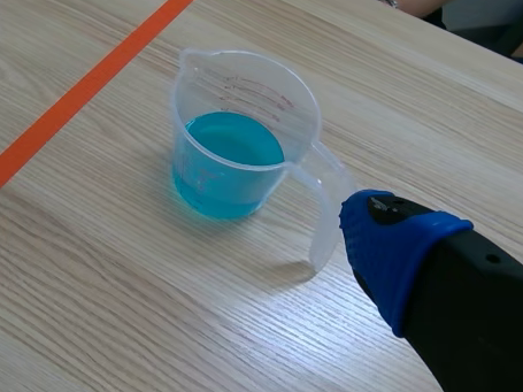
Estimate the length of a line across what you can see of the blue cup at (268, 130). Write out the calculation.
Physical size: about 10.6 cm
Edges: (225, 217), (296, 74)
Size in pixels = sqrt((296 - 225)^2 + (217 - 74)^2) = 160 px
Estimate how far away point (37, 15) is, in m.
0.413
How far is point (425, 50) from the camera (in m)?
0.455
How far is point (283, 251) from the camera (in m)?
0.321
